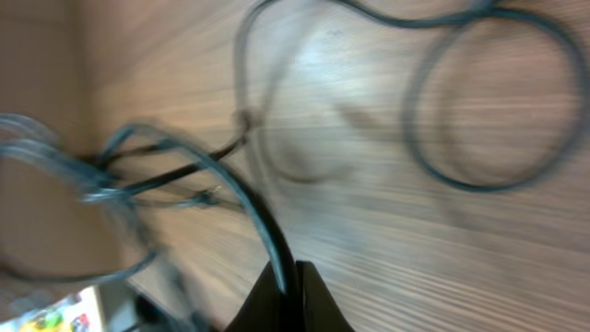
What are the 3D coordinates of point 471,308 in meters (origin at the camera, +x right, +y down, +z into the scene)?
(0.141, 0.113, 0.233)

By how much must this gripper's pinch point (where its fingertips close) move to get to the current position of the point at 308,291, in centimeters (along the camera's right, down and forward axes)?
(0.4, -0.5, -2.4)

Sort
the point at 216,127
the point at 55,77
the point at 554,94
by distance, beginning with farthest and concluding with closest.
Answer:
the point at 55,77 > the point at 216,127 > the point at 554,94

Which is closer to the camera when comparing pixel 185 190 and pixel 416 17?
pixel 416 17

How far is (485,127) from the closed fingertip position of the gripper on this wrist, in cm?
18.3

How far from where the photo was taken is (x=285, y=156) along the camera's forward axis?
1.096ft

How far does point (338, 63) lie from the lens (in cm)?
26.9

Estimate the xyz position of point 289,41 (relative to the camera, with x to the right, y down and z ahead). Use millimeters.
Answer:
(-2, -124, 299)

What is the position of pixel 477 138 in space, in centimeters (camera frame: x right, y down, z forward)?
(13.0, -1.9, 20.8)

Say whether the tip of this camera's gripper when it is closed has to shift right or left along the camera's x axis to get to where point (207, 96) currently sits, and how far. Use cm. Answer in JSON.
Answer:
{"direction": "left", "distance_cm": 11.5}

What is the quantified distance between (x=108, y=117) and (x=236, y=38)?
1.584ft

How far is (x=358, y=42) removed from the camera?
25.3 cm

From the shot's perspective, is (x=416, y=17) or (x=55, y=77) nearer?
(x=416, y=17)

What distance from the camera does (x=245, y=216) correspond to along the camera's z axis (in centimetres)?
40.4

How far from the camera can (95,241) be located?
786 mm

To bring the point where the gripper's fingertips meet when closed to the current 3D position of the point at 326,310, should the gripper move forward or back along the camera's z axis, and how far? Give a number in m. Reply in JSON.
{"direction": "back", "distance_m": 0.033}

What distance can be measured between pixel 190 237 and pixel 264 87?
0.321 m

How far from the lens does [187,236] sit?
1.734 feet

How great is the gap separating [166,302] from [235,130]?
0.499 metres

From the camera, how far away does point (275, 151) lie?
0.343m

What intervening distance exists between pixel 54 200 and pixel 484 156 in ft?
2.876

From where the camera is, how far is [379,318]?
29.2 centimetres

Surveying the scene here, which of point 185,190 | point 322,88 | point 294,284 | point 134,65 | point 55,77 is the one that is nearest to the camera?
point 294,284

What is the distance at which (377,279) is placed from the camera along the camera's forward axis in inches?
11.22

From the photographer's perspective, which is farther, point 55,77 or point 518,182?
point 55,77

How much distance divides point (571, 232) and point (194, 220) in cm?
46.6

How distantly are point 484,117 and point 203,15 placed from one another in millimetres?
345
